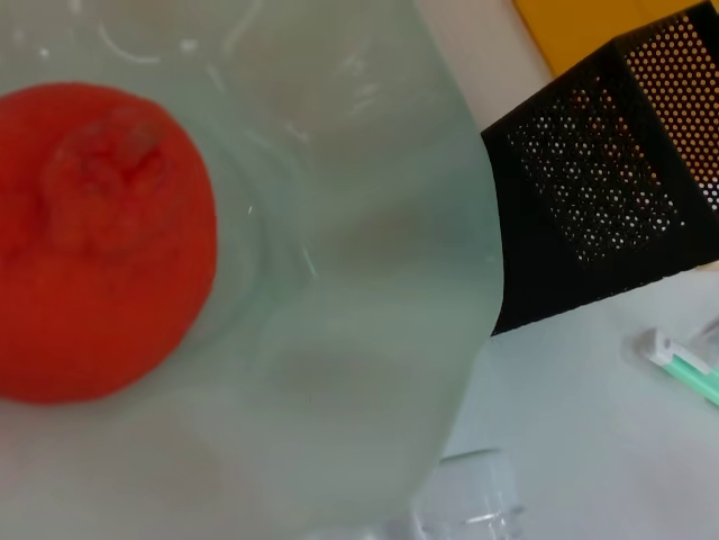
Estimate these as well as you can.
closest to lens, the spot at (x=111, y=248) or the spot at (x=619, y=107)	the spot at (x=111, y=248)
measured depth of the spot at (x=292, y=269)	24 cm
the spot at (x=263, y=39) distance from viewpoint	26 cm
the spot at (x=263, y=39)–the spot at (x=540, y=189) distance	12 cm
distance camera to the spot at (x=540, y=189)	23 cm
the spot at (x=228, y=242) distance to camera	24 cm
